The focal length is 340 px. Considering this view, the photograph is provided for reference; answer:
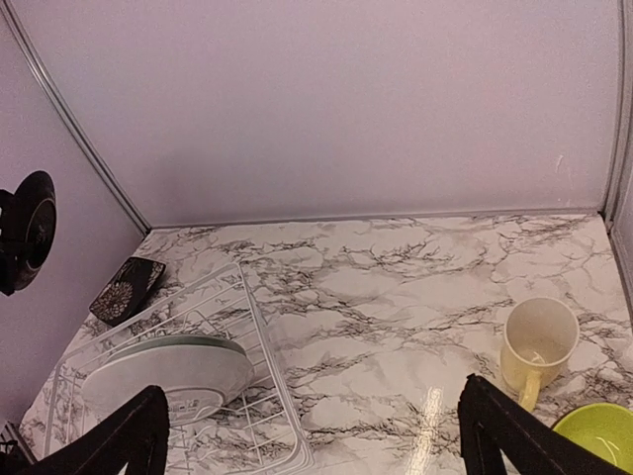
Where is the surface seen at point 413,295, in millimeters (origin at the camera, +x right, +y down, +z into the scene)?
(155, 88, 477)

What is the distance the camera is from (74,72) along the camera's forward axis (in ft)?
2.153

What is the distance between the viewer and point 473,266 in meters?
0.472

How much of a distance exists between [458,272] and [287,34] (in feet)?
1.470

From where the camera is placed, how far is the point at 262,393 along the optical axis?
1.454 ft

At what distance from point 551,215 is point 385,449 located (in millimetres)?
449

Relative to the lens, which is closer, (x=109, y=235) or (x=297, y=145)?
(x=297, y=145)

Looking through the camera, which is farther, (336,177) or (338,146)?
(336,177)

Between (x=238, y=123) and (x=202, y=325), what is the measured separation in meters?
0.384

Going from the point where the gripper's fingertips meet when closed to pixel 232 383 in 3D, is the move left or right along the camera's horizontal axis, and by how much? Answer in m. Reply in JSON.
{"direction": "left", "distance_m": 0.088}

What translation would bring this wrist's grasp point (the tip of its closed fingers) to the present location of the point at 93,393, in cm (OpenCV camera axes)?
(-23.0, 11.6, 19.3)

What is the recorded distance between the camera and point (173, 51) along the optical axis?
547 mm

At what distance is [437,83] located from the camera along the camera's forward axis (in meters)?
0.439

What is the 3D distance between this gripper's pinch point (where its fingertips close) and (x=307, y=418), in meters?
0.352

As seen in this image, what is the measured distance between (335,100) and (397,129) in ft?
0.357

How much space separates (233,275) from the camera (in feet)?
2.171

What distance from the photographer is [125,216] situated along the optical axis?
3.169 ft

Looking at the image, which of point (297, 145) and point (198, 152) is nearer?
point (297, 145)

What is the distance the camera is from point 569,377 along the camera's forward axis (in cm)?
29.6

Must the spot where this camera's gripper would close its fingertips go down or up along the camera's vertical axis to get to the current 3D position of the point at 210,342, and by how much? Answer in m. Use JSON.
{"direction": "down", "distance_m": 0.060}

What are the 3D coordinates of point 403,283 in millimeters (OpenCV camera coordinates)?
(144, 73, 501)

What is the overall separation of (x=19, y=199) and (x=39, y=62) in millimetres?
594

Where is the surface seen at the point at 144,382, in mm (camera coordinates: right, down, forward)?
(-166, 149, 297)

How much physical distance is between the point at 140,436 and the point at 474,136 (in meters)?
0.543

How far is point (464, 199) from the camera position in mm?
556

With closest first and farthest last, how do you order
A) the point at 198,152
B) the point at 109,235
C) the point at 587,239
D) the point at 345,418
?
the point at 345,418 < the point at 587,239 < the point at 198,152 < the point at 109,235

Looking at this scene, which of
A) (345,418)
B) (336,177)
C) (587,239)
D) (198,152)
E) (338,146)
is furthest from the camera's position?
(198,152)
